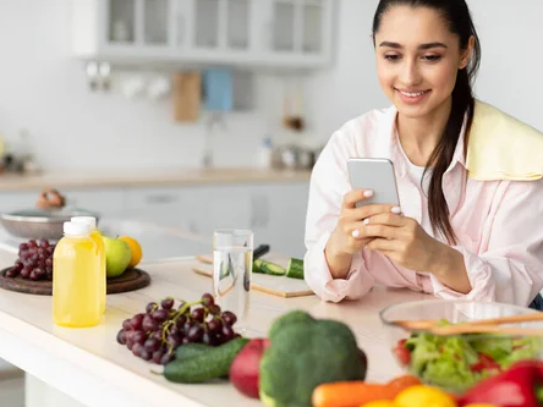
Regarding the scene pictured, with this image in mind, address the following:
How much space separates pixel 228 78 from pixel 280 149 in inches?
23.8

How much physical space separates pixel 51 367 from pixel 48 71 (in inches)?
146

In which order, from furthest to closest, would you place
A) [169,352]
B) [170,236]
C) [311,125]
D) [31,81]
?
1. [311,125]
2. [31,81]
3. [170,236]
4. [169,352]

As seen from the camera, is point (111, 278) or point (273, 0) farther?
point (273, 0)

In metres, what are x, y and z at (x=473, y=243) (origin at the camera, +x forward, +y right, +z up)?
(2.04, 0.43, -0.09)

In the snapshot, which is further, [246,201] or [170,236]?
[246,201]

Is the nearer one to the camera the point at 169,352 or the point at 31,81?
the point at 169,352

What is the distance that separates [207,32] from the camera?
529 cm

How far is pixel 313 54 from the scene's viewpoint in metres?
5.74

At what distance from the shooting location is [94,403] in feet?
4.84

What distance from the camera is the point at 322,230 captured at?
2.08m

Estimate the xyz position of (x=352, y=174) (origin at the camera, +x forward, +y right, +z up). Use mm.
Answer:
(1626, 139, 50)

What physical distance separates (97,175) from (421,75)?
10.7 feet

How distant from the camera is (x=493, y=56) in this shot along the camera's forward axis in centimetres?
497

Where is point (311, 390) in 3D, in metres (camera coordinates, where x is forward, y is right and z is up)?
(1.11, 0.05, -0.22)

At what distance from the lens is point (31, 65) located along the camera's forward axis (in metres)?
5.02

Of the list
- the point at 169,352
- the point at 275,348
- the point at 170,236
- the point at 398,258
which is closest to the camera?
the point at 275,348

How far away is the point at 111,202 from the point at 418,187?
2813mm

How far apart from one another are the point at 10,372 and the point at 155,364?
122 inches

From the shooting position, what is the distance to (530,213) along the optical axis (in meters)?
1.93

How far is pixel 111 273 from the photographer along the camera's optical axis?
199 centimetres

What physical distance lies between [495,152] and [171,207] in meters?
3.06

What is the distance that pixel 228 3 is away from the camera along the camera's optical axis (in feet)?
17.6
